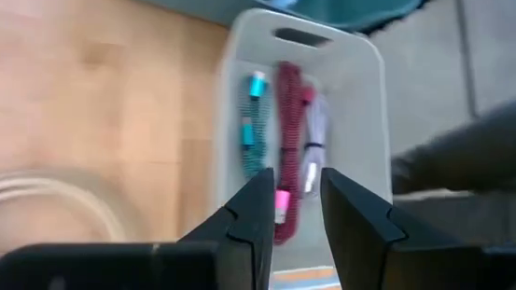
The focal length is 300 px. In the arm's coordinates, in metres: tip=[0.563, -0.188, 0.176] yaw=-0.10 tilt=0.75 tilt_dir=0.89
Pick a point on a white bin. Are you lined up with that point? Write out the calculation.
White bin: pixel (341, 64)
Where the gripper would land if lowered straight down: (190, 194)
Offset right in the picture ≈ 0.121 m
Offset up in the picture ≈ 0.119 m
Picture right, in the arm's axes = (cos(yaw), sin(yaw)) = (cos(-0.10), sin(-0.10)) = (0.995, -0.100)
Picture up, in the arm's axes = (-sin(yaw), cos(yaw)) = (0.100, 0.995)
Move = offset right × picture right + offset up × picture up = 0.121 × (0.995, -0.100) + 0.119 × (0.100, 0.995) = (0.132, 0.106) m
New position = tip + move = (0.563, -0.188) + (0.132, 0.106) = (0.695, -0.082) m
Length of the move = √(0.132² + 0.106²) = 0.169 m
Lined up (within 0.02 m)? 0.169 ≥ 0.02, so no
